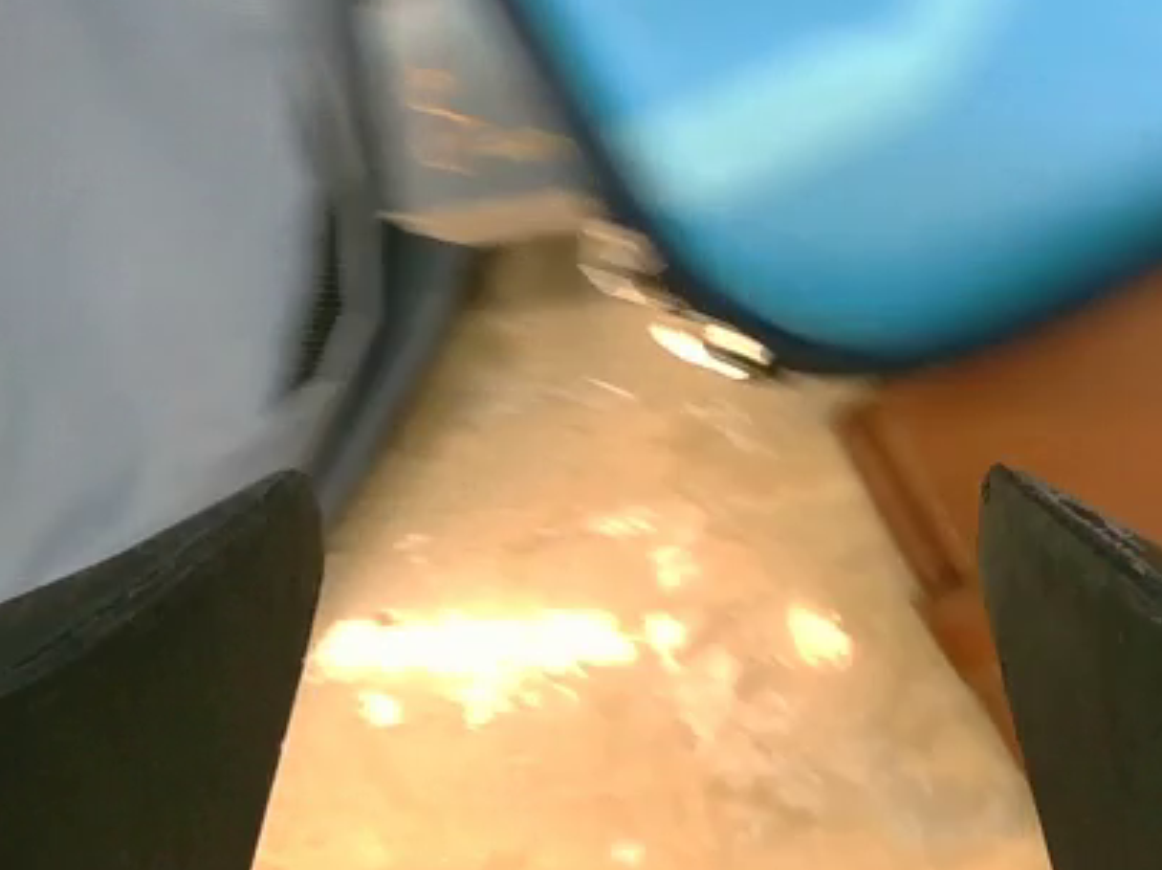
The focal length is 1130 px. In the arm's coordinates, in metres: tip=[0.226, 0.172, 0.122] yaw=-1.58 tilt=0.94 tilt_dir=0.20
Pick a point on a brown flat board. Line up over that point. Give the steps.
Brown flat board: pixel (1123, 463)
Where the gripper would land: (783, 456)
Offset right in the picture ≈ 0.072 m
Offset up in the picture ≈ 0.000 m
Picture right, in the arm's axes = (cos(yaw), sin(yaw)) = (cos(-1.58), sin(-1.58)) = (-0.009, -1.000)
Picture up, in the arm's axes = (-sin(yaw), cos(yaw)) = (1.000, -0.009)
Move = offset right × picture right + offset up × picture up = 0.072 × (-0.009, -1.000) + 0.000 × (1.000, -0.009) = (-0.001, -0.072) m
Goal = tip + move = (0.226, 0.172) + (-0.001, -0.072) = (0.225, 0.100) m
Distance to move = √((-0.001)² + (-0.072)²) = 0.072 m
Already lined up (within 0.02 m)? 0.072 ≥ 0.02, so no
